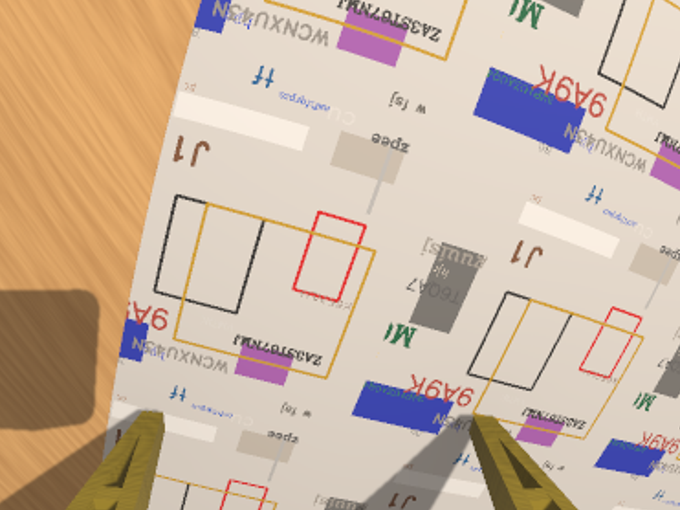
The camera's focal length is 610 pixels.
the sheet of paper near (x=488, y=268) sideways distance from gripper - right 3.5 centimetres
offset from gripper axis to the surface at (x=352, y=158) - right 0.5 centimetres; up 5.8 centimetres
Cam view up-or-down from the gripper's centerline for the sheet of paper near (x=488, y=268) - up
